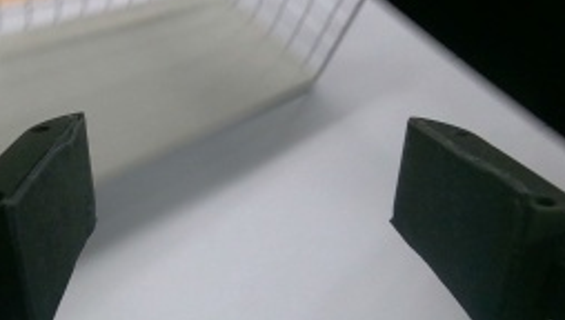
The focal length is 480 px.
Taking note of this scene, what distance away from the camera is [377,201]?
413 millimetres

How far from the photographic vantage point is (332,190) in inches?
15.79

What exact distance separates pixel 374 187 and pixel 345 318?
5.05 inches

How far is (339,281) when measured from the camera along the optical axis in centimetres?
34.7

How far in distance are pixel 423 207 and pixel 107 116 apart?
0.922 ft

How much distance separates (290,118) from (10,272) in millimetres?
374

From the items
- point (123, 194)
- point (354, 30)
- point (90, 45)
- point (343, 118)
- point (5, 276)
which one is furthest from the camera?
point (354, 30)

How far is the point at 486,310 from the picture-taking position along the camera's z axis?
0.09m

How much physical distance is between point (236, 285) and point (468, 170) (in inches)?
9.53

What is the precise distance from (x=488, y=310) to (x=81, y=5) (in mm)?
411

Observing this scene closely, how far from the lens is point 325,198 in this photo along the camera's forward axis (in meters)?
0.39

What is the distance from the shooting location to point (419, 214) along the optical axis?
4.21 inches

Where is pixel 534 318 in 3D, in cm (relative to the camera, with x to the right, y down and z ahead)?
(4.1, 2.6, 8.6)

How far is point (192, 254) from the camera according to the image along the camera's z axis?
31.2 cm

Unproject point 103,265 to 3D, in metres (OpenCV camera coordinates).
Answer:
(-0.109, 0.065, 0.282)

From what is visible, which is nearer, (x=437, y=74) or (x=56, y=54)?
(x=56, y=54)

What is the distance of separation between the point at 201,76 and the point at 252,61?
0.06 meters

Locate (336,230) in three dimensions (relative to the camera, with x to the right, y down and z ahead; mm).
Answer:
(40, 53, 375)

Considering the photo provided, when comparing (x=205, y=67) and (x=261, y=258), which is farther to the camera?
(x=205, y=67)

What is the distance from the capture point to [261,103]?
414mm

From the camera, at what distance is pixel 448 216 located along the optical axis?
0.321ft

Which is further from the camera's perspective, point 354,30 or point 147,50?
point 354,30

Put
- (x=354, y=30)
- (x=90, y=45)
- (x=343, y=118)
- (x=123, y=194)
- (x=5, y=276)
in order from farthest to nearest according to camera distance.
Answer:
(x=354, y=30) > (x=343, y=118) > (x=90, y=45) > (x=123, y=194) > (x=5, y=276)
